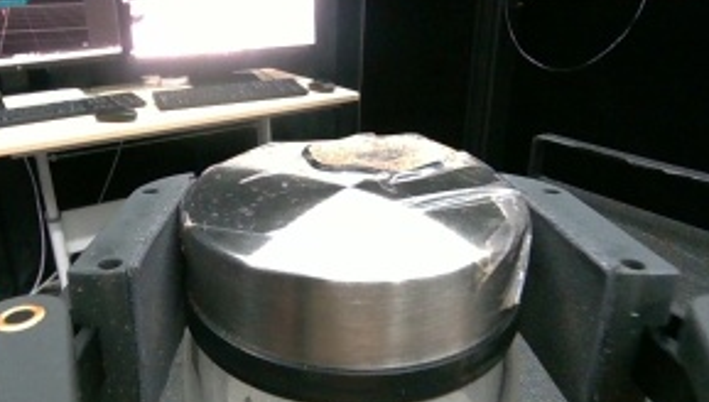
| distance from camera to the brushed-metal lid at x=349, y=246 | 7 centimeters |
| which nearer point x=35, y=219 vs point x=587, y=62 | point x=587, y=62 |
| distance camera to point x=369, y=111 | 203 centimeters |
